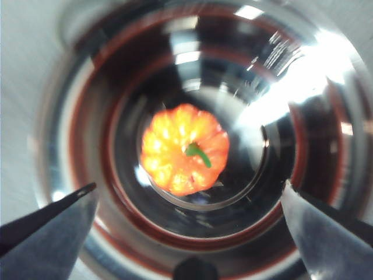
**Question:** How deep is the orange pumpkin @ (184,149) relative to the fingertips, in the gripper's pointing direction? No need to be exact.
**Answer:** Around 7 cm forward.

